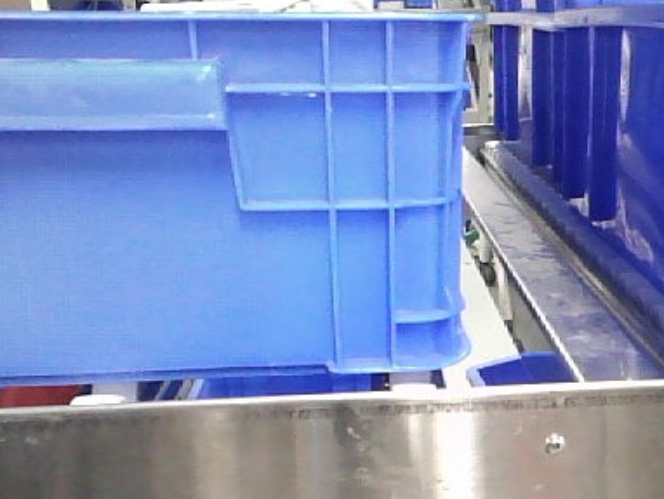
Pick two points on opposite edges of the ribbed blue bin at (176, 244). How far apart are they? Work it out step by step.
True size ~ 15.9 cm
Edge pixels: (176, 14), (176, 376)
Size in the image = 376 - 14 = 362 px
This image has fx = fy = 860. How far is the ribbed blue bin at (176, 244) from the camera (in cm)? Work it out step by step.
Depth = focal length * true size / size in the image = 860 * 15.9 / 362 = 37.8 cm
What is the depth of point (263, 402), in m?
0.35
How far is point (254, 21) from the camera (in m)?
0.34
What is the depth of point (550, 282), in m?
0.52
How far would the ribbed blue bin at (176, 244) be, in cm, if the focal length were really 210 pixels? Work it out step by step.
Depth = focal length * true size / size in the image = 210 * 15.9 / 362 = 9.2 cm
